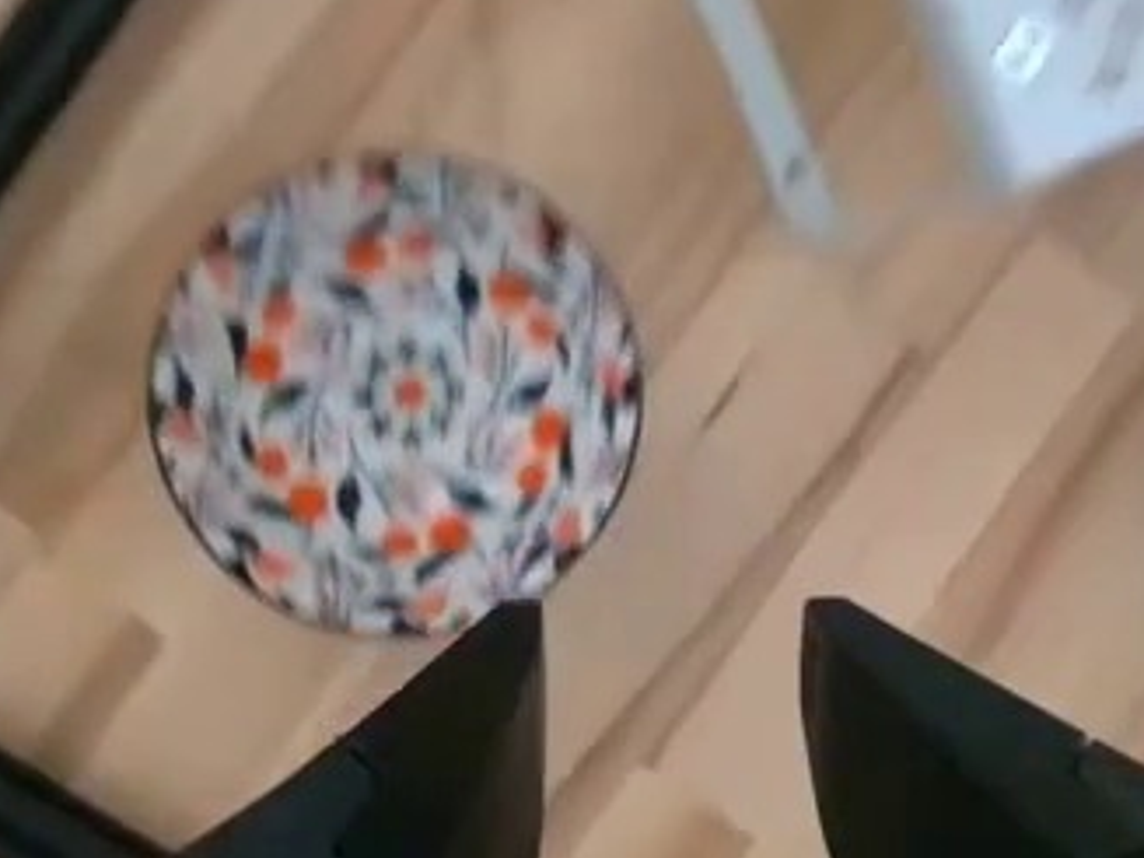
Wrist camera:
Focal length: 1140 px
Query: The speckled red-and-dark patterned bowl: how wide?
Result: ~12.2 centimetres
Query: Quick one: depth of the speckled red-and-dark patterned bowl?
Result: ~32.4 centimetres
